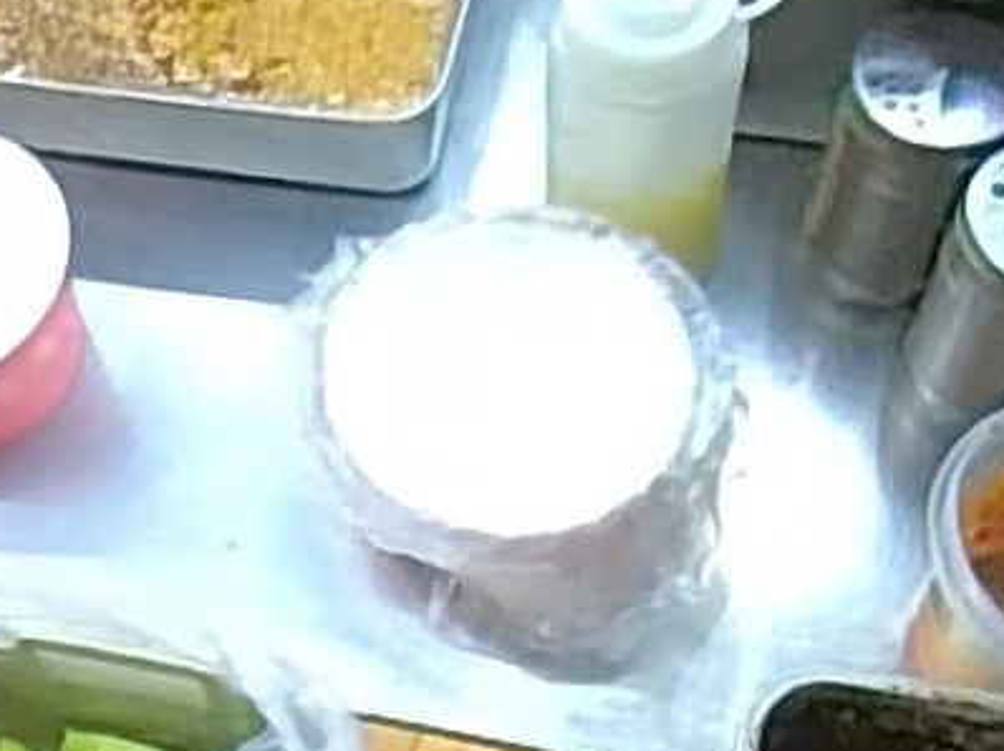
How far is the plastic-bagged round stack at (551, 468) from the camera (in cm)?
57.7
